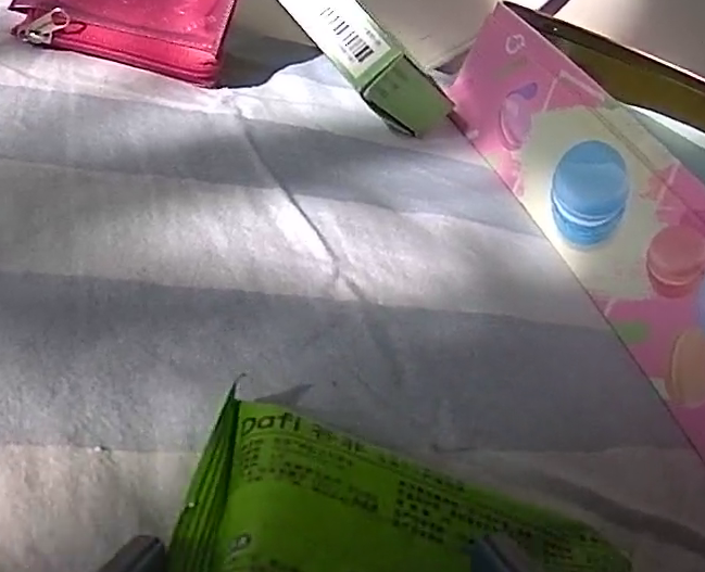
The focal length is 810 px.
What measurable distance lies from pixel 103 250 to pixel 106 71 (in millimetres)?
134

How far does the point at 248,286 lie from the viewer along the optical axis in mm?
246

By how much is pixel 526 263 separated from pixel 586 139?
0.064m

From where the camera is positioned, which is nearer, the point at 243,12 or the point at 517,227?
the point at 517,227

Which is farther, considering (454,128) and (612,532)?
(454,128)

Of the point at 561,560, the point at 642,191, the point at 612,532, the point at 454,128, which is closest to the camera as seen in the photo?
the point at 561,560

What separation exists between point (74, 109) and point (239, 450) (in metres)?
0.189

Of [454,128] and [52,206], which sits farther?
[454,128]

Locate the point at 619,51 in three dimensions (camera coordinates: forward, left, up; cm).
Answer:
(47.1, -16.6, 14.8)

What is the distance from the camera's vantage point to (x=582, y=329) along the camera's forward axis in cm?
30.4

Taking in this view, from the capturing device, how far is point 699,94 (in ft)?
1.671

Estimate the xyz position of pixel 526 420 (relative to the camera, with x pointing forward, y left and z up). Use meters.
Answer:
(0.245, -0.054, -0.041)

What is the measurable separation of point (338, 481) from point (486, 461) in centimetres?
8.3

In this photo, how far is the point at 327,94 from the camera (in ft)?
1.304

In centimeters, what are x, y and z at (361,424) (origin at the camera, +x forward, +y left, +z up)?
(21.6, -0.2, -3.7)

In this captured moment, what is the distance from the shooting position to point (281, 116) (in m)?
0.355

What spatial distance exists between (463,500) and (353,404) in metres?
0.067

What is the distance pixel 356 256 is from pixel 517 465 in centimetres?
9.3

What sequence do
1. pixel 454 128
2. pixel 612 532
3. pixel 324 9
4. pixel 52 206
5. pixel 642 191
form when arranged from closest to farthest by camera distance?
pixel 612 532 → pixel 52 206 → pixel 642 191 → pixel 324 9 → pixel 454 128

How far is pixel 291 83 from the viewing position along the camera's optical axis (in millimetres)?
394

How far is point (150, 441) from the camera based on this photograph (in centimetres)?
18.4

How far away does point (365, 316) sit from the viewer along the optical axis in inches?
10.07

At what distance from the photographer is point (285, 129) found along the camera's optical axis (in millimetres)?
344
